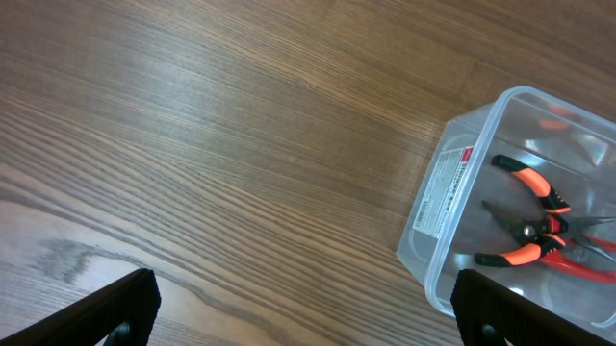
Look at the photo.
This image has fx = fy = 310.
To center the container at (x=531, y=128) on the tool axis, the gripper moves 244 mm to the right and 31 mm down.
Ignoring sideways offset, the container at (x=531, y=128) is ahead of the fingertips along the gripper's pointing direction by 256 mm.
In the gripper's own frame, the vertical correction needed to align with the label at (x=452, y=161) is 33 mm down.
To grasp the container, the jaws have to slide right.
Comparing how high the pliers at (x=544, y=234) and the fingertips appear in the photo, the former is higher.
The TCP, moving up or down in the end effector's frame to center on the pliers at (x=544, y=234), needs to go 127 mm down.
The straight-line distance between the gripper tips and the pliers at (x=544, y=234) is 337 mm.
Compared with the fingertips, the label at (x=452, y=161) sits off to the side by 121 mm to the right.
